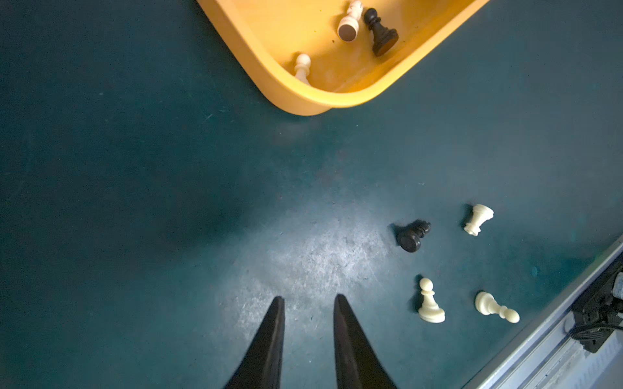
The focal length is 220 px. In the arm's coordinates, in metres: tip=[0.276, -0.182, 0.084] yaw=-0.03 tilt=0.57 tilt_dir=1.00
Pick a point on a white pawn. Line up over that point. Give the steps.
White pawn: pixel (487, 305)
Spot straight below the gripper: (278, 262)
Offset right in the image ≈ 0.213 m
Offset up in the image ≈ -0.059 m
Image right, in the arm's axes = (cos(yaw), sin(yaw)) = (cos(-0.03), sin(-0.03)) = (1.000, -0.030)
Image up, in the arm's axes = (-sin(yaw), cos(yaw)) = (0.030, 1.000)
Move = offset right × image right + offset up × image up = 0.213 × (1.000, -0.030) + (-0.059) × (0.030, 1.000) = (0.211, -0.065) m
Target = tip + move = (0.276, -0.182) + (0.211, -0.065) = (0.487, -0.247) m
Length of the move = √(0.211² + (-0.065)²) = 0.221 m
Already lined up (within 0.02 m)? 0.221 ≥ 0.02, so no
